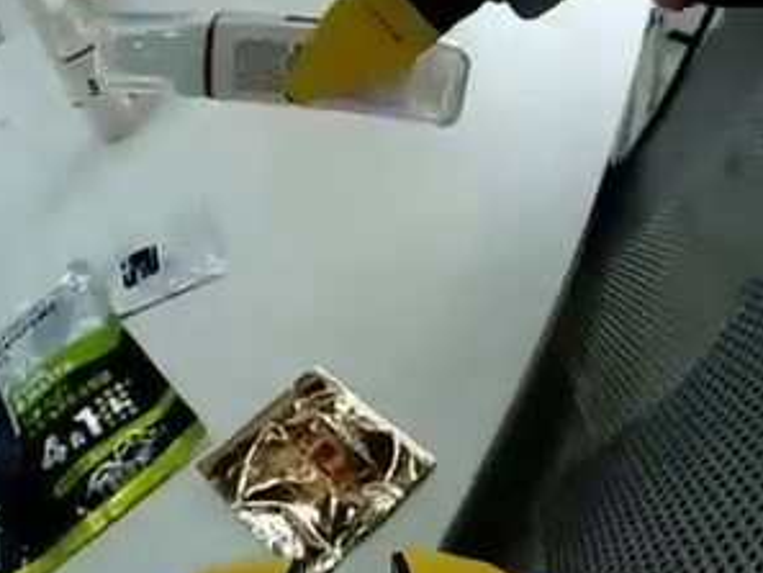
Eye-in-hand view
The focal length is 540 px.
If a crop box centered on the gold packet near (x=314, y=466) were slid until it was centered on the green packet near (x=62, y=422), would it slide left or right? left
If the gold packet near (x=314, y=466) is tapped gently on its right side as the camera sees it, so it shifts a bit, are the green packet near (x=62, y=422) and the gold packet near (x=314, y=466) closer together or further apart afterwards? closer together
